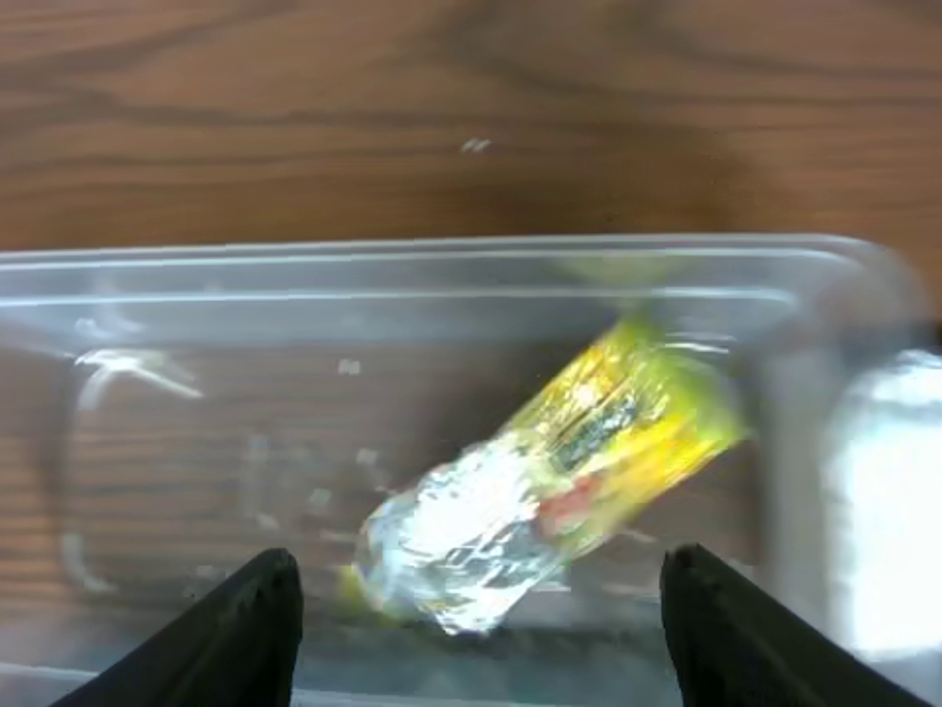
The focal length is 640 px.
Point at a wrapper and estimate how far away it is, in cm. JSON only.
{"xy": [554, 482], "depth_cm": 20.9}
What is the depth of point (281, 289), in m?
0.218
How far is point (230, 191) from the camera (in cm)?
29.8
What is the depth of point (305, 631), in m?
0.254
